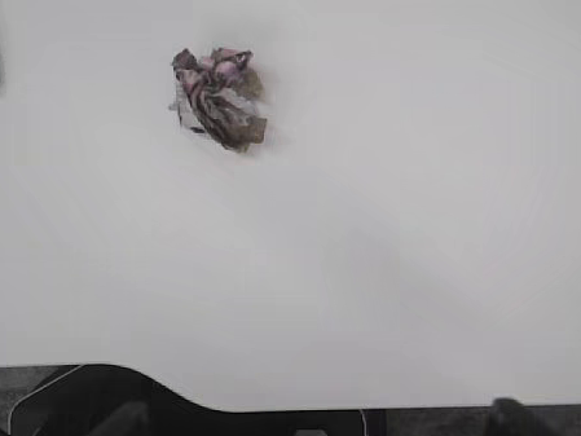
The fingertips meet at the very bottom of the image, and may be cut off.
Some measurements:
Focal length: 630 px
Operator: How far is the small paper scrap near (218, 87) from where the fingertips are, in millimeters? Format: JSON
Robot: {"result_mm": 183}
